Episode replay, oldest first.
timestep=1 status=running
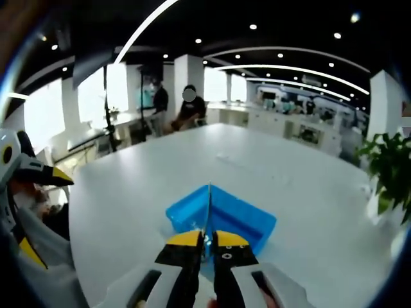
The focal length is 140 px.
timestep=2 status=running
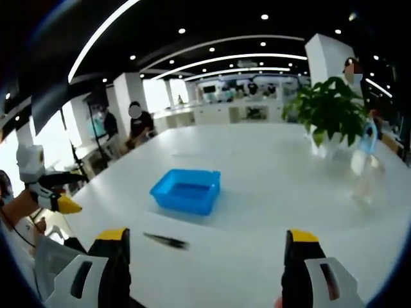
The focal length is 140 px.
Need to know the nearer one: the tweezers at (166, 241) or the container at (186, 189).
tweezers
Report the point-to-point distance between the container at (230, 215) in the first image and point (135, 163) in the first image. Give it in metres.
0.43
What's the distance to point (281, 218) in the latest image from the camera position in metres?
0.25
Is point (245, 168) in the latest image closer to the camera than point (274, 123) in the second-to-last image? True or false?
true
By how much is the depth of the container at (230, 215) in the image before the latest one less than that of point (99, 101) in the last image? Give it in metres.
1.00
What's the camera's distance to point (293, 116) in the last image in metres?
1.86
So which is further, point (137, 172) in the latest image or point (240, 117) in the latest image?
point (240, 117) in the latest image
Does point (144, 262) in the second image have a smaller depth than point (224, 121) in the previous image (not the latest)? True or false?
true
